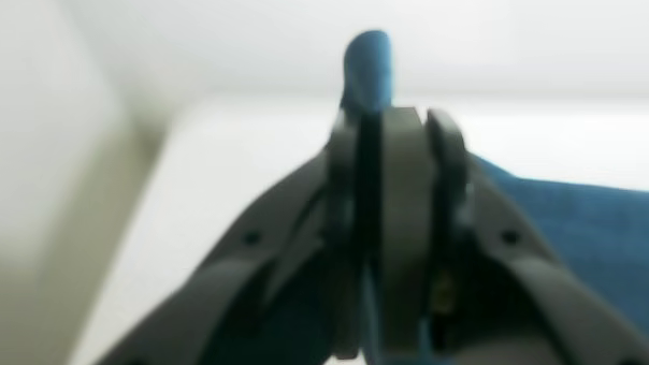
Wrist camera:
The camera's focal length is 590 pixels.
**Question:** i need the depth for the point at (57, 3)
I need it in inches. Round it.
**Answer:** 25 inches

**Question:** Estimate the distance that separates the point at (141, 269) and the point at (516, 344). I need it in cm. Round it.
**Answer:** 54 centimetres

